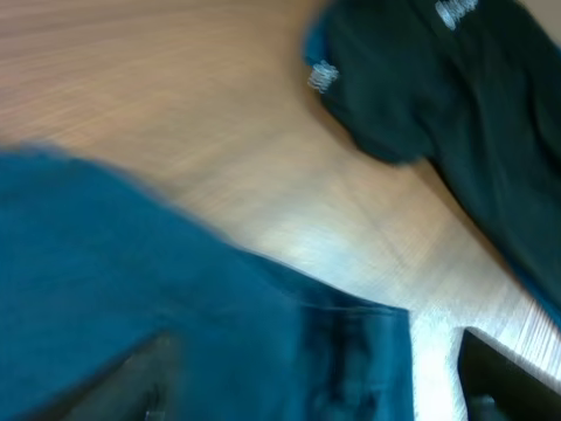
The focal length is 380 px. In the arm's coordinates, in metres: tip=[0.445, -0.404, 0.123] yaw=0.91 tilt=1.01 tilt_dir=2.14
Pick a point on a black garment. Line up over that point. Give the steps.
Black garment: pixel (461, 95)
Going straight down, the gripper lands at: (200, 373)
Error right in the image: about 0.221 m
Error up in the image: about 0.273 m
Image right, in the arm's axes = (cos(yaw), sin(yaw)) = (cos(0.91), sin(0.91)) = (0.614, 0.790)
Image up, in the arm's axes = (-sin(yaw), cos(yaw)) = (-0.790, 0.614)
Move = error right * image right + error up * image up = 0.221 * (0.614, 0.790) + 0.273 * (-0.790, 0.614) = (-0.080, 0.342) m
New position = tip + move = (0.445, -0.404) + (-0.080, 0.342) = (0.365, -0.062) m
Distance to move = sqrt((-0.080)^2 + 0.342^2) = 0.351 m
Lined up already (within 0.02 m)? 0.351 >= 0.02, so no
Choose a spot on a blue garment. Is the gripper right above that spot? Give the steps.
Blue garment: pixel (87, 270)
Going straight down, the gripper lands at: (200, 373)
Error right in the image: about -0.064 m
Error up in the image: about 0.045 m
Image right, in the arm's axes = (cos(yaw), sin(yaw)) = (cos(0.91), sin(0.91)) = (0.614, 0.790)
Image up, in the arm's axes = (-sin(yaw), cos(yaw)) = (-0.790, 0.614)
Move = error right * image right + error up * image up = -0.064 * (0.614, 0.790) + 0.045 * (-0.790, 0.614) = (-0.075, -0.023) m
New position = tip + move = (0.445, -0.404) + (-0.075, -0.023) = (0.370, -0.427) m
Distance to move = sqrt((-0.075)^2 + (-0.023)^2) = 0.078 m
Lined up (within 0.02 m)? 0.078 >= 0.02, so no
